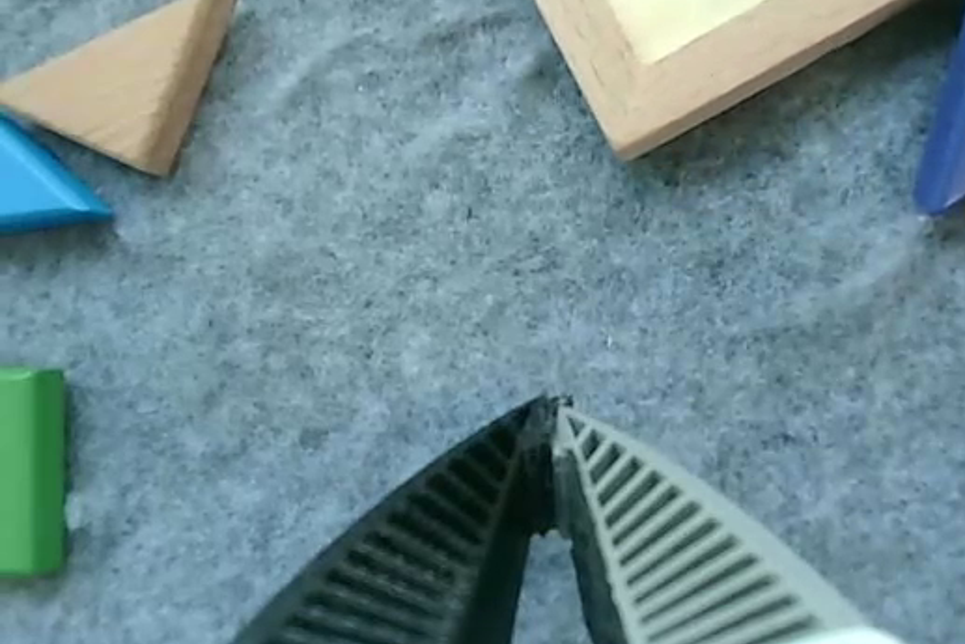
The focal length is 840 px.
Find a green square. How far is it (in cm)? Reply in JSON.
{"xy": [30, 392], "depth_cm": 14.3}
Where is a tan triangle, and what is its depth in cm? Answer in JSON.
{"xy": [122, 94], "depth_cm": 14.2}
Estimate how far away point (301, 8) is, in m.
0.147
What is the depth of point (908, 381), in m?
0.125
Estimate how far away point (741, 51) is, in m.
0.125
